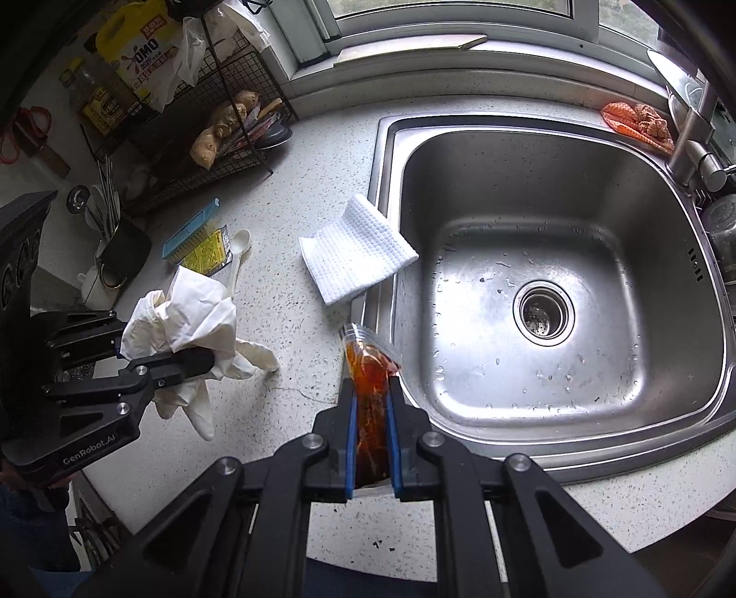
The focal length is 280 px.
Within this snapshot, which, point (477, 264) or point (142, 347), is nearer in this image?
point (142, 347)

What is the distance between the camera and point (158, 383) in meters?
0.110

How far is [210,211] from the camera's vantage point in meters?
0.301

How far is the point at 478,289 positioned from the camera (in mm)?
404

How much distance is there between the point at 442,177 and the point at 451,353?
246mm

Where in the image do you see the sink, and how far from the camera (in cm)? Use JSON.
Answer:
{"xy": [543, 428], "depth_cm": 30.6}

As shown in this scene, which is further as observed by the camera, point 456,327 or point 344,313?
point 456,327

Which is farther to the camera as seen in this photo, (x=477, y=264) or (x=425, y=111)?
(x=477, y=264)

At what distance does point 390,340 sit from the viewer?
21.9cm

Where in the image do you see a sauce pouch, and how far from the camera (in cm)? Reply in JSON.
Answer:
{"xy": [368, 368], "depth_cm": 11.1}

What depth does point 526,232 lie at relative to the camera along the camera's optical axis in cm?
40.4

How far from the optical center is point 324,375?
8.47 inches

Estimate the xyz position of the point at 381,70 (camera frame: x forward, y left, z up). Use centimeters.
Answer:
(29.4, -1.3, 35.0)

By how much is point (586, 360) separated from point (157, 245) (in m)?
0.712

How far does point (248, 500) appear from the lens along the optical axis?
0.058 metres

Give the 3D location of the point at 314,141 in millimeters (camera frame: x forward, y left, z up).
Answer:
(337, 80, 240)

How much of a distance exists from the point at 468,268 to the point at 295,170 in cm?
29.1

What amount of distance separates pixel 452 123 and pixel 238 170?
321 millimetres

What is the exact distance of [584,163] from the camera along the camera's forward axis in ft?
0.871
